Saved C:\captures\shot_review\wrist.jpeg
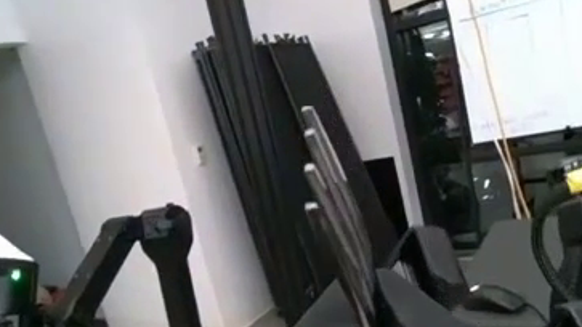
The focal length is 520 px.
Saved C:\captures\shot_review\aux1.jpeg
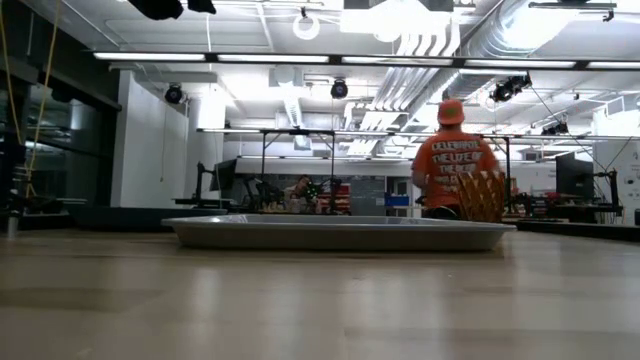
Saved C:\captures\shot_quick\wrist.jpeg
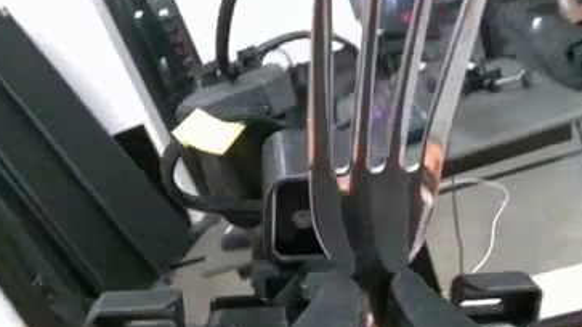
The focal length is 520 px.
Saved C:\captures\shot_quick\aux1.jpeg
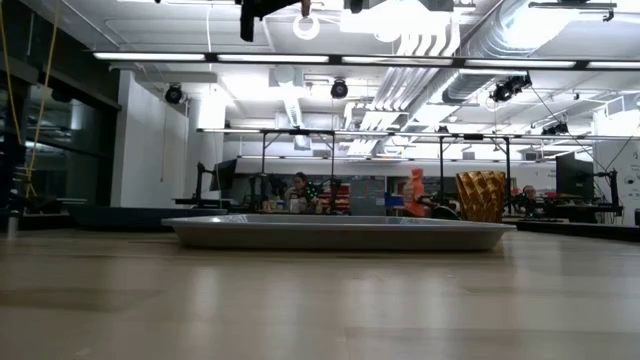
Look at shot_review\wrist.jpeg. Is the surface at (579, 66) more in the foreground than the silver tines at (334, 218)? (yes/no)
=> no
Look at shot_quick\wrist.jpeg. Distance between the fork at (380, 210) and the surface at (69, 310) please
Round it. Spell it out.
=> sixty-three centimetres
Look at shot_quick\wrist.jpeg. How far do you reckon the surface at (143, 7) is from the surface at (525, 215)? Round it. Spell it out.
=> two hundred sixty-four centimetres
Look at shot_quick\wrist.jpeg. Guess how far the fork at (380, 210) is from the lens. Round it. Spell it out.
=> ten centimetres
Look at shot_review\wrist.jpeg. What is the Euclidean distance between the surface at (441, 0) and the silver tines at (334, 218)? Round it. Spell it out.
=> three hundred fifty-eight centimetres
